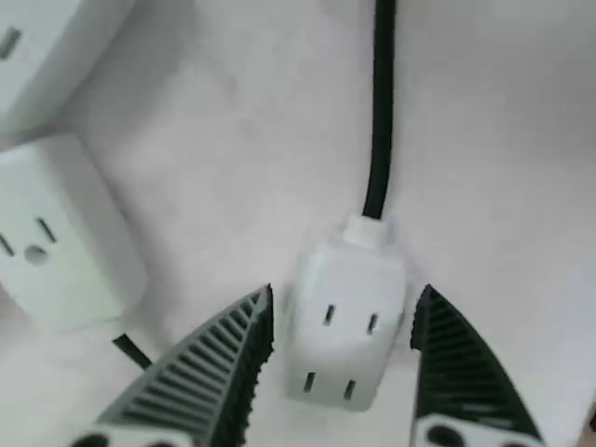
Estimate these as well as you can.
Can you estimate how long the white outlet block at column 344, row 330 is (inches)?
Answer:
That's around 2.4 inches.
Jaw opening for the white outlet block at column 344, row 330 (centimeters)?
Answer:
Around 3.6 centimeters, I'd say.
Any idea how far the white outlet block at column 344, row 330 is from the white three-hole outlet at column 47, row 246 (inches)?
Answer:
Roughly 3.4 inches in a straight line.
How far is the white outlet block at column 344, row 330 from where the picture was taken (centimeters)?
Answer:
The white outlet block at column 344, row 330 sits about 12.4 centimeters away.
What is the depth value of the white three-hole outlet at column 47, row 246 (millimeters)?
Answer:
Somewhere near 116 millimeters.
